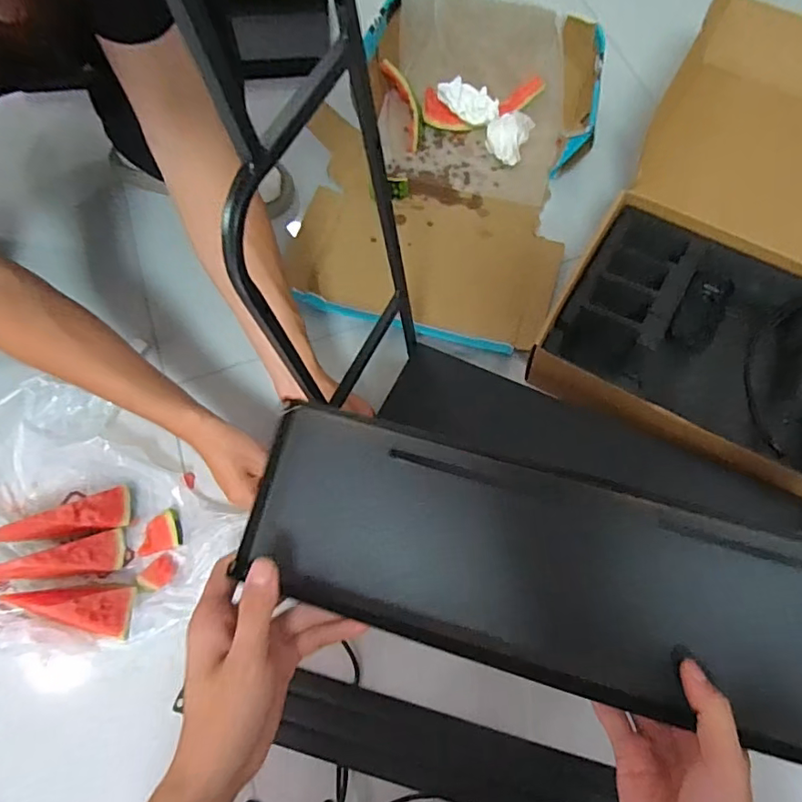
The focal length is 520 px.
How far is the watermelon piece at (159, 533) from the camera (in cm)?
57.8
